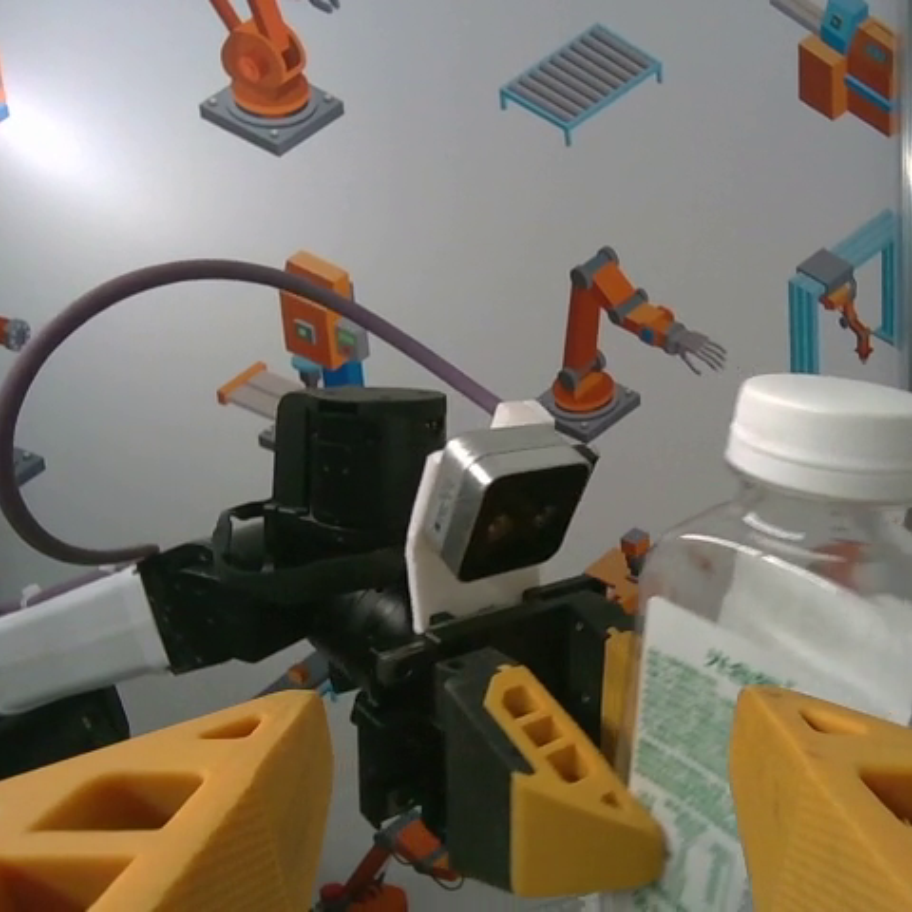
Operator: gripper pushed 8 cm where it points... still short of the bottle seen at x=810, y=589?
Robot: no
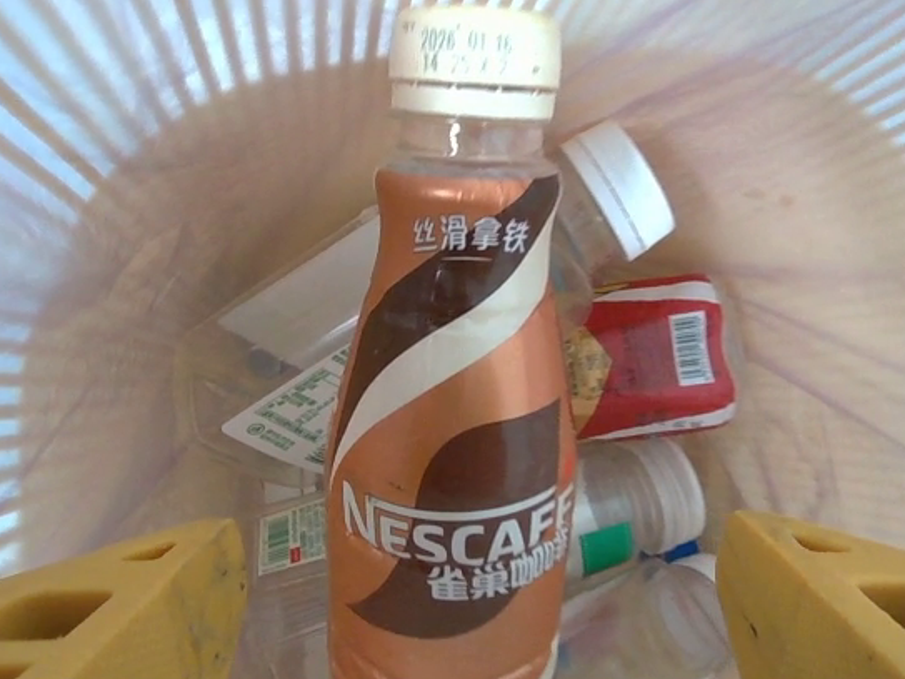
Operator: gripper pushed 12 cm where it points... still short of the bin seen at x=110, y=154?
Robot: no
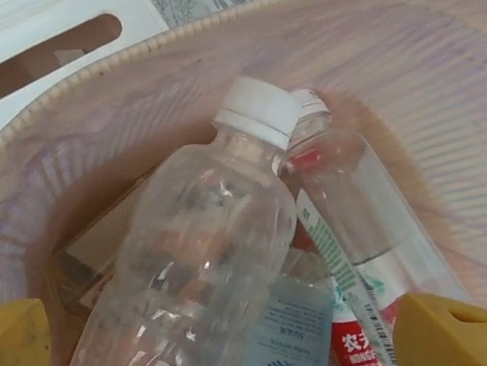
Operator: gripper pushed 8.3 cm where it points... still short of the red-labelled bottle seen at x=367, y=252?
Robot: yes
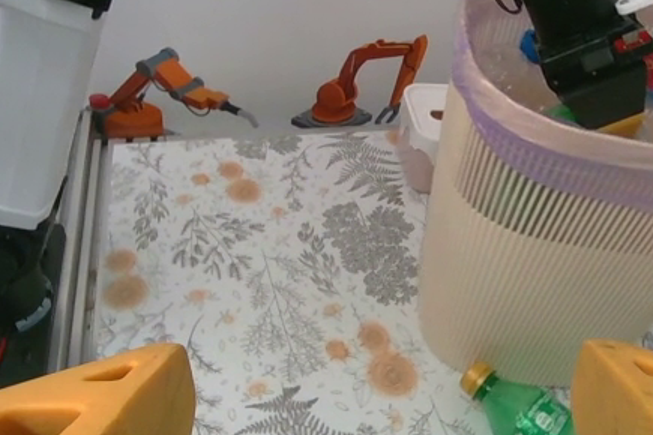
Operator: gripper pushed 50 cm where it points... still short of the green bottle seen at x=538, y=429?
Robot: no
